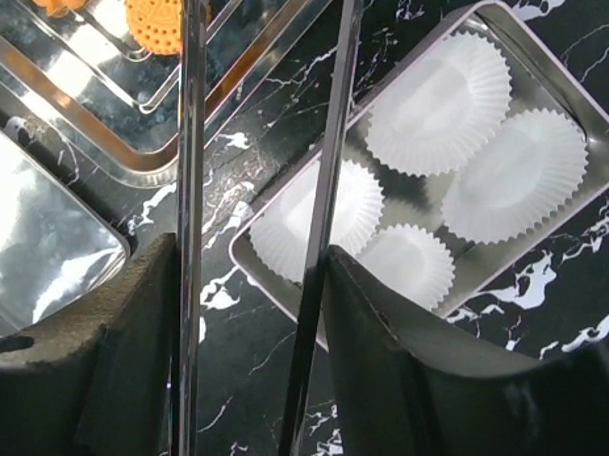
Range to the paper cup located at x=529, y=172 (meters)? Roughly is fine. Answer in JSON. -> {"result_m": 0.28}
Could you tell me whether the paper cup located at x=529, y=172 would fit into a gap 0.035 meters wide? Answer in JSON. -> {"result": false}
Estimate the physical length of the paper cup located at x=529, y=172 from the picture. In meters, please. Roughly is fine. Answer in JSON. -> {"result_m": 0.08}
